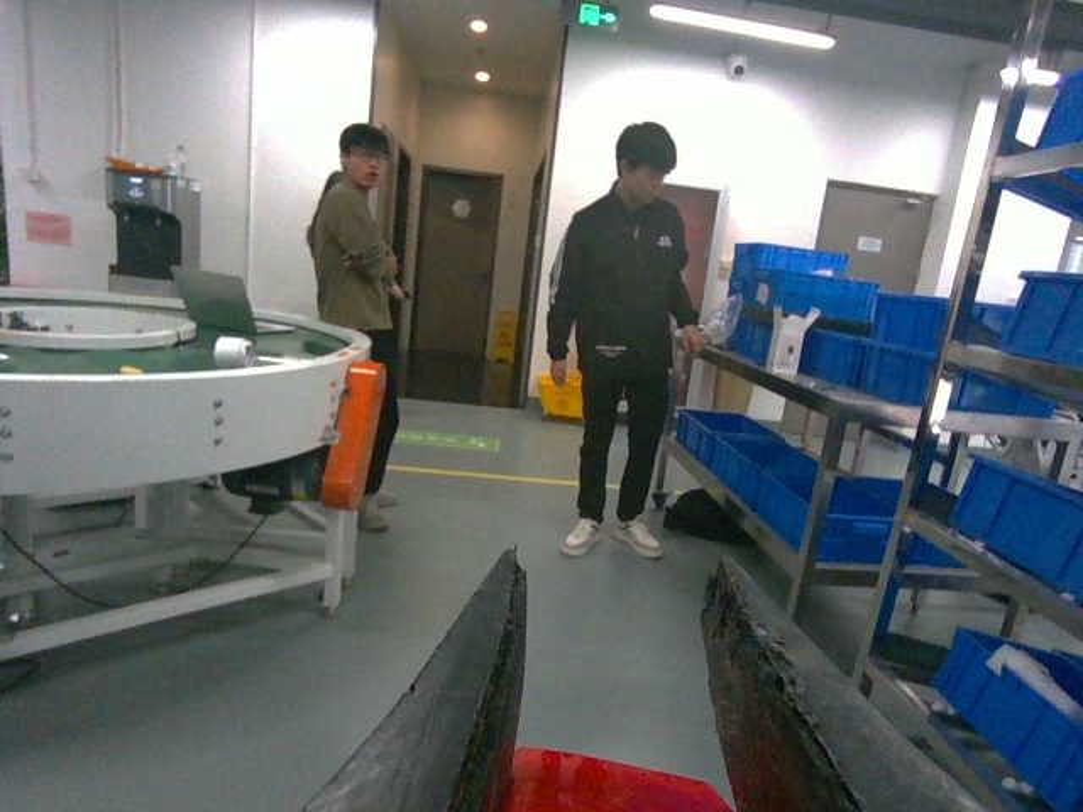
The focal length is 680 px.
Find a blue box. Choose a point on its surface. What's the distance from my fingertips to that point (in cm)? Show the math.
Where the fingertips would meet: pixel (615, 579), depth ~ 10.1 cm
Blue box: pixel (1028, 516), depth ~ 138.7 cm
Ahead = object depth - fingertip depth = 138.7 - 10.1 = 128.6 cm
Right of the fingertips ~ 96.0 cm
Down from the fingertips ~ 16.2 cm
Distance = sqrt(ahead**2 + right**2 + down**2) = sqrt(128.6**2 + 96.0**2 + 16.2**2) = 161.3 cm
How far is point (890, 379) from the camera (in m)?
2.125
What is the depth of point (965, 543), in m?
1.495
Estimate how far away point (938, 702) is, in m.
1.656
